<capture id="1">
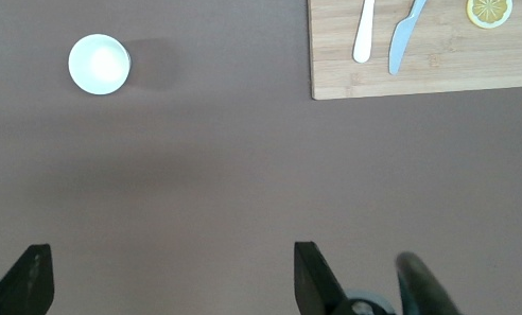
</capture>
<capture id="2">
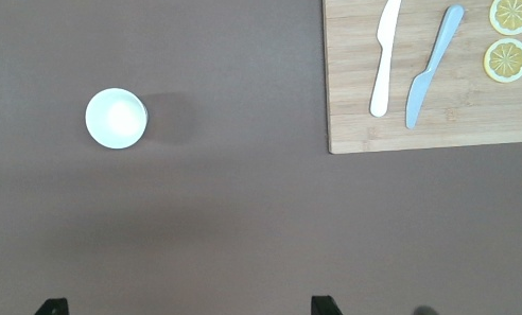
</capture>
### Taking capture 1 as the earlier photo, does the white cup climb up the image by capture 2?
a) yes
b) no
b

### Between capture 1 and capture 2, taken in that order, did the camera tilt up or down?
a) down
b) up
b

